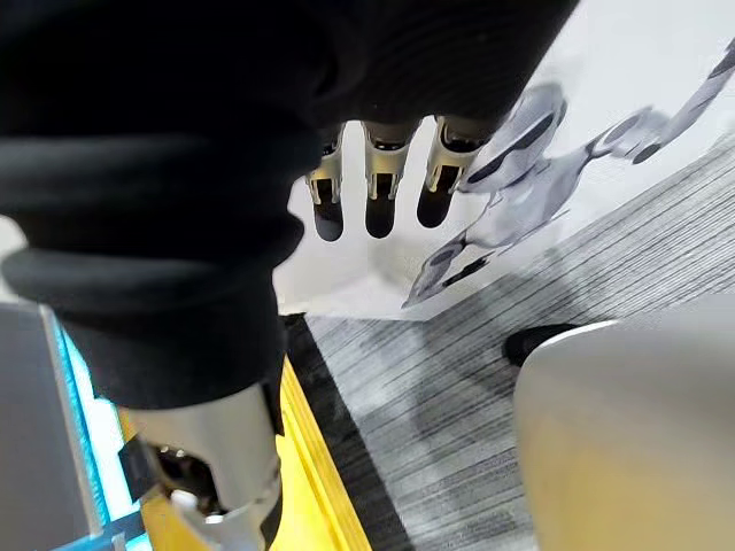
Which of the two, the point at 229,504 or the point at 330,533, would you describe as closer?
the point at 229,504

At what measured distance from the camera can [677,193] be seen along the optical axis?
455 mm

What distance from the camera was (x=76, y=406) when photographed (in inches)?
35.80

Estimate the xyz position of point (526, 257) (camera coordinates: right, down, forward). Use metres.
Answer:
(0.251, -0.045, 0.509)

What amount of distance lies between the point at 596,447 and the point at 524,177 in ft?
0.705

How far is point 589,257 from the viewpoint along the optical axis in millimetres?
499

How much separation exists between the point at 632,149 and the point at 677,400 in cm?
32.7

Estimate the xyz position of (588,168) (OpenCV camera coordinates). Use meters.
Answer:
(0.204, -0.106, 0.302)

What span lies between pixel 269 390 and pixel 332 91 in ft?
0.186

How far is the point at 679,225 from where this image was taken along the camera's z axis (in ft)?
1.484

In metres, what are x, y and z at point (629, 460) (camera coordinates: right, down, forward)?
(0.070, 0.044, 0.087)

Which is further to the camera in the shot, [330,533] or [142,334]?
[330,533]

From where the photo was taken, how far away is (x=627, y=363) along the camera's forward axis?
0.305 ft

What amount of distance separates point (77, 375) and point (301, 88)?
4.003 feet

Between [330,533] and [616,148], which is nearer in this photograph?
[616,148]

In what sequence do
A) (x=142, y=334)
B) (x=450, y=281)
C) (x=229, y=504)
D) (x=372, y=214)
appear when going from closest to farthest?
1. (x=142, y=334)
2. (x=229, y=504)
3. (x=372, y=214)
4. (x=450, y=281)

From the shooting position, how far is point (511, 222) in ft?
1.118

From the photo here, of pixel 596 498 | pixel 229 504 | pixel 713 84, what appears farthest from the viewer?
pixel 713 84

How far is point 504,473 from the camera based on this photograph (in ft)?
1.730

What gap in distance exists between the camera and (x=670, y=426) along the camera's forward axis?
0.080 metres

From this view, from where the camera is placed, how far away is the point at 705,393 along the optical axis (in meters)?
0.075

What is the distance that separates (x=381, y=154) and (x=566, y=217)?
0.386 m

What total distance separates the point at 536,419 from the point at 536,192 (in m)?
0.239
